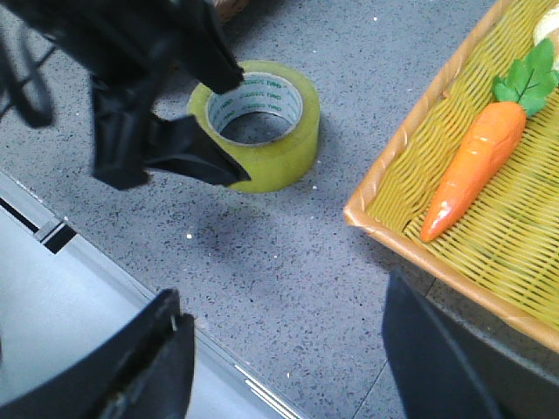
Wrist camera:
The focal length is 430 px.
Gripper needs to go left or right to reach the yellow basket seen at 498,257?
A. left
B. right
B

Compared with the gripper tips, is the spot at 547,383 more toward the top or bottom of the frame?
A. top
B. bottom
B

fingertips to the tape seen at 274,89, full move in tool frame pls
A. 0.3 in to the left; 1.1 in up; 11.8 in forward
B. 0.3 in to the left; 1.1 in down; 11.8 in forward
A

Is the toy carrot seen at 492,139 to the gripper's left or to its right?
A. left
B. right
B

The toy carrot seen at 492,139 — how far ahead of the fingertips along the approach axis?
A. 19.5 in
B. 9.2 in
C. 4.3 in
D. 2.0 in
B

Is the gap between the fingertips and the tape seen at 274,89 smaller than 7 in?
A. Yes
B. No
B

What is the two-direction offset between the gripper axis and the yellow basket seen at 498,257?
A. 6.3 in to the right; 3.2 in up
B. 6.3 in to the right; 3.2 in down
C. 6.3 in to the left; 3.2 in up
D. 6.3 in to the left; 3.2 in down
B

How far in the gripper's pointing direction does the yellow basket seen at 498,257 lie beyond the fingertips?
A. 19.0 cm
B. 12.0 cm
A

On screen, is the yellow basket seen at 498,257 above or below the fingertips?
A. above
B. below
A

